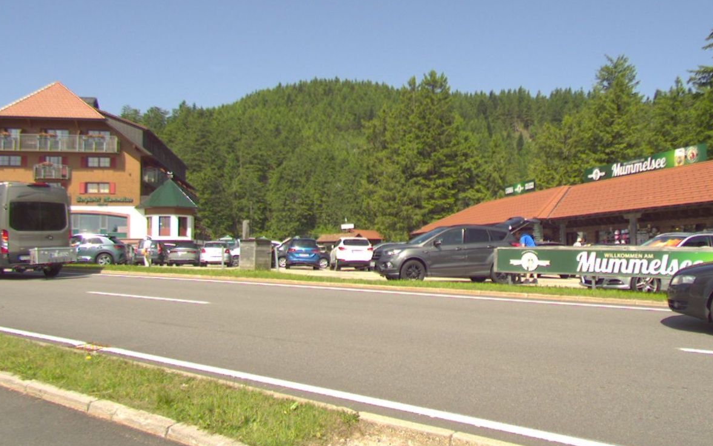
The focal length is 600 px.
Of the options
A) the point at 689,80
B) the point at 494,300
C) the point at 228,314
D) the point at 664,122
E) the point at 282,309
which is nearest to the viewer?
the point at 228,314

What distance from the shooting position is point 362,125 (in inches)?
2971

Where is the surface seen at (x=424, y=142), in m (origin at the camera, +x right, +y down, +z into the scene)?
(7.53, -8.52, 65.17)

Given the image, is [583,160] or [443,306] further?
[583,160]

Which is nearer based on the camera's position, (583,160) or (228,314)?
(228,314)

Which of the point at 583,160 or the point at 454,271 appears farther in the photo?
the point at 583,160

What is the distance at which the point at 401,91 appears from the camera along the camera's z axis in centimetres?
6912

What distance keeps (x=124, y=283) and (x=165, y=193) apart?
185 feet

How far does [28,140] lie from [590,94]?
62.7 metres

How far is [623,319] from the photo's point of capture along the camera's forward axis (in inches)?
335

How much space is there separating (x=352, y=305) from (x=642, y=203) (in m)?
26.2

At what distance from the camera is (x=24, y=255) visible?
17.0 metres

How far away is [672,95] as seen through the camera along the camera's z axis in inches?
2956

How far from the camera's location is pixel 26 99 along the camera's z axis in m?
68.9

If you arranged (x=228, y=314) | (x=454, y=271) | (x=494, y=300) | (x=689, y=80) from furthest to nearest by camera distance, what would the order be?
(x=689, y=80) > (x=454, y=271) > (x=494, y=300) > (x=228, y=314)

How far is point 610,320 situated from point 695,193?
24169 millimetres

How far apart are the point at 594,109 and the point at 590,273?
199 ft

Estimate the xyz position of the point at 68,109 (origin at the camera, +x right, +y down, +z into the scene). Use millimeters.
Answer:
(-31705, -12147, 68753)

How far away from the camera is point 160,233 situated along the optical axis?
2729 inches

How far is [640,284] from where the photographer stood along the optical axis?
12.2m

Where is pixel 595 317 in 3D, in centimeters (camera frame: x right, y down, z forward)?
(356, 138, 883)

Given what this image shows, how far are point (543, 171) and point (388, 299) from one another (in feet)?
206

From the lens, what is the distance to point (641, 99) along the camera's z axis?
65.1 meters
